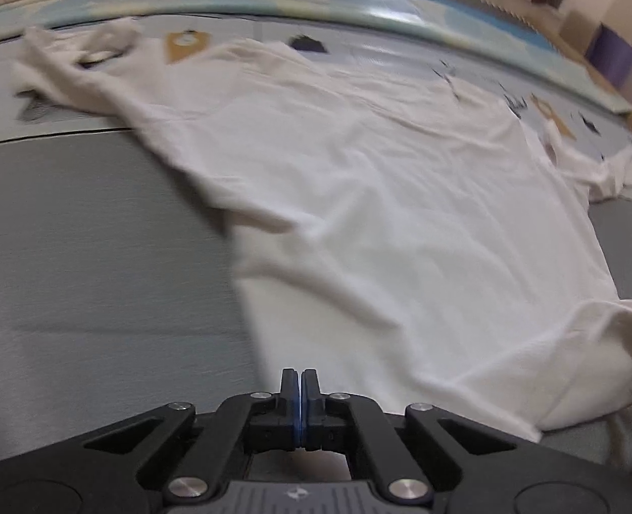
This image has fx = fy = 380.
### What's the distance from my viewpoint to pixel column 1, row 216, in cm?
Roughly 22 cm

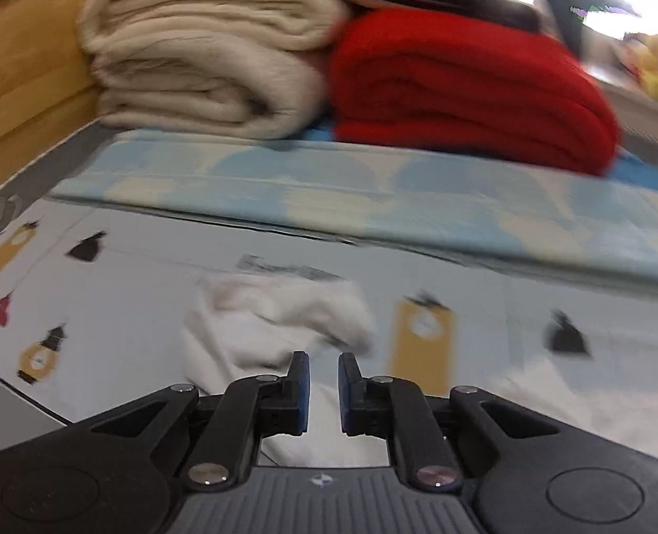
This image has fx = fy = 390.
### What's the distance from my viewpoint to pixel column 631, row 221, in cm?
Roughly 52 cm

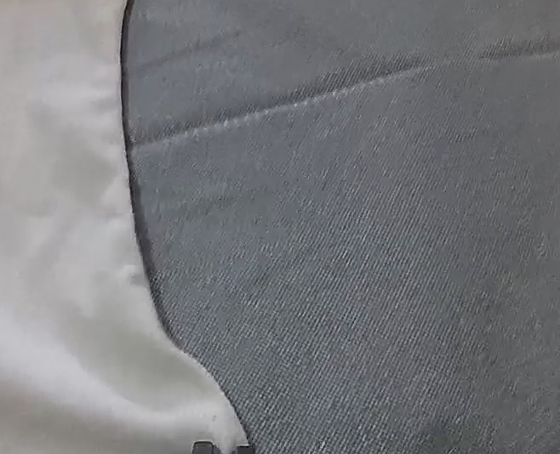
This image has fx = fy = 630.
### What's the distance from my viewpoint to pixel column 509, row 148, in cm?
Roughly 23 cm

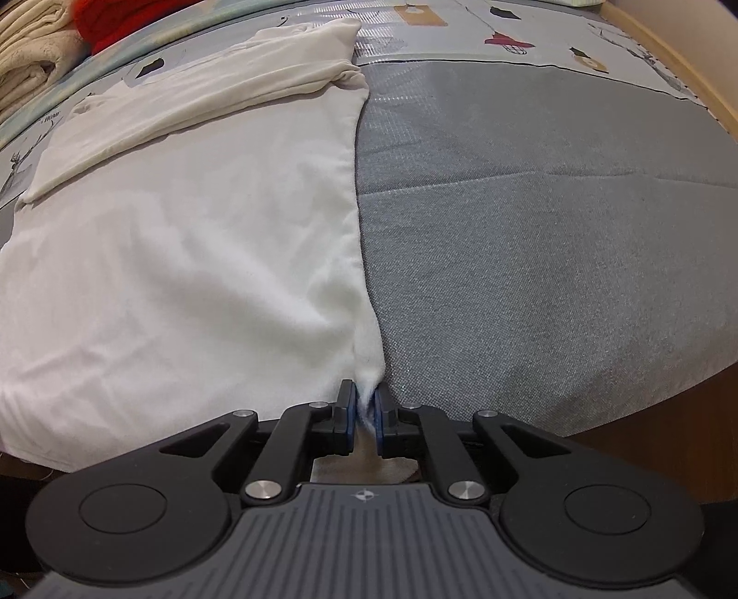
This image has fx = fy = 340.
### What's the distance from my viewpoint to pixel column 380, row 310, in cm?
Roughly 19 cm

